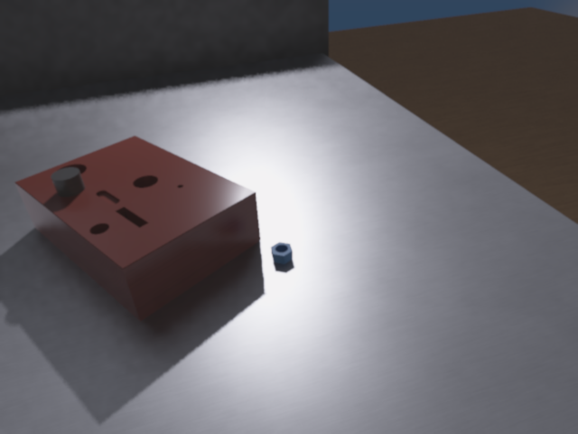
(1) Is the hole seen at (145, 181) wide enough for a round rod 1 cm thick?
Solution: yes
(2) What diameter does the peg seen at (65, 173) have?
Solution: 2 cm
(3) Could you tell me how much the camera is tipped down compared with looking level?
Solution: 35 deg
